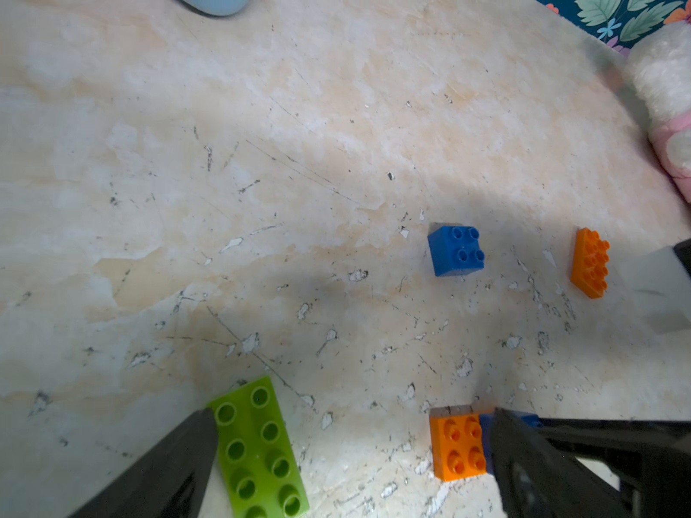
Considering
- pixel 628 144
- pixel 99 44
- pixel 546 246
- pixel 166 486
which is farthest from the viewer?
pixel 628 144

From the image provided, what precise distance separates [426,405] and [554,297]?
6.62 inches

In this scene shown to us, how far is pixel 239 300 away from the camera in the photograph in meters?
0.167

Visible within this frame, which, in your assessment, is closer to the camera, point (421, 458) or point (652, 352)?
point (421, 458)

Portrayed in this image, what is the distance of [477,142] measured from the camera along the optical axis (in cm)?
28.5

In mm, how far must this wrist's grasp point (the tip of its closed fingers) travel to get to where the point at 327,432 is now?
80

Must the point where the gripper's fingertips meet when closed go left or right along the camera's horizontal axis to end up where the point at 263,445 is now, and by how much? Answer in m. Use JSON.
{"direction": "left", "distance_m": 0.043}

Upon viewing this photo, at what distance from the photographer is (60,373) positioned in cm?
13.3

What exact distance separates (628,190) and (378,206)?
0.389 metres

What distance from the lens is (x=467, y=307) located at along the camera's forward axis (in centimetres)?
22.2

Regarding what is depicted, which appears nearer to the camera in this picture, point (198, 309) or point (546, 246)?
point (198, 309)

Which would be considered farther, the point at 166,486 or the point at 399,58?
the point at 399,58

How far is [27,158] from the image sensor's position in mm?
154

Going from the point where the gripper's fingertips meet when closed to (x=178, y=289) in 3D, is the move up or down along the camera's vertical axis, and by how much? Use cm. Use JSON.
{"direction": "up", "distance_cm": 3.6}

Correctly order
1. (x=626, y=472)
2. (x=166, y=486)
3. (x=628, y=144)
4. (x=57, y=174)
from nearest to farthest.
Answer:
(x=166, y=486)
(x=626, y=472)
(x=57, y=174)
(x=628, y=144)

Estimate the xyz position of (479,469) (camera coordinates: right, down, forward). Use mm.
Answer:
(82, 121, 173)

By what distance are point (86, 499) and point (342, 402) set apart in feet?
0.383

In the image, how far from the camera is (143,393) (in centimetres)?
14.1

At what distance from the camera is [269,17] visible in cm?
23.7

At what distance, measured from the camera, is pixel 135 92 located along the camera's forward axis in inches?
7.19

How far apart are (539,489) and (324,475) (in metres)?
0.112

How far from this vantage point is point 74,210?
15.4cm

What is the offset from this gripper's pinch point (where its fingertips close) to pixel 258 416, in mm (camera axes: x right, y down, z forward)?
(-47, 22, 49)

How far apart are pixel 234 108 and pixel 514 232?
0.254 m

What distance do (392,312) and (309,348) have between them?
6.1 cm

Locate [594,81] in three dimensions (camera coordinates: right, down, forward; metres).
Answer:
(0.385, -0.257, 0.433)

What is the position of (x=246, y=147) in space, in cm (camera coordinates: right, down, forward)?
(-6.6, -7.0, 19.7)
